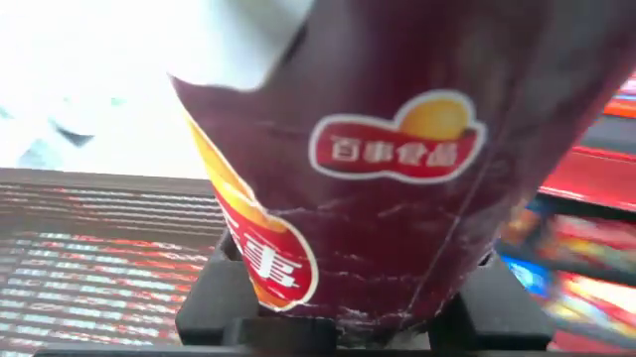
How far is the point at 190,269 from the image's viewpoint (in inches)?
13.44
